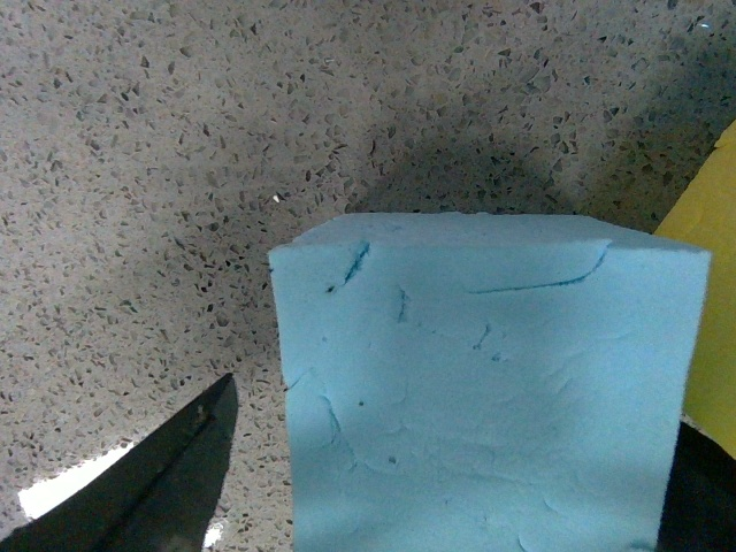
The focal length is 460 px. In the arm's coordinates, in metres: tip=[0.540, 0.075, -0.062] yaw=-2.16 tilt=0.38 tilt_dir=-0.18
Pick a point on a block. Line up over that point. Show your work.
Block: at (489, 392)
Spot straight below the gripper: (404, 384)
Error right in the image ≈ 0.015 m
Error up in the image ≈ 0.012 m
Image right, in the arm's axes = (cos(yaw), sin(yaw)) = (cos(-2.16), sin(-2.16)) = (-0.556, -0.831)
Image up, in the arm's axes = (-sin(yaw), cos(yaw)) = (0.831, -0.556)
Move = error right · image right + error up · image up = 0.015 · (-0.556, -0.831) + 0.012 · (0.831, -0.556) = (0.002, -0.019) m
Goal = tip + move = (0.540, 0.075) + (0.002, -0.019) = (0.542, 0.056) m
Distance to move = √(0.002² + (-0.019)²) = 0.019 m
Lined up before the move (within 0.02 m)? 0.019 < 0.02, so yes
